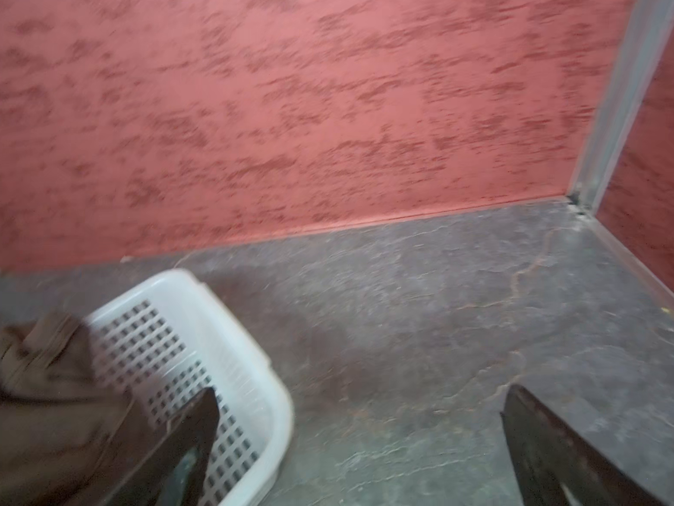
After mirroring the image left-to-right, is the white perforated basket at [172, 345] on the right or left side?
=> right
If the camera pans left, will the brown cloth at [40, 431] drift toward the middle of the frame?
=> yes
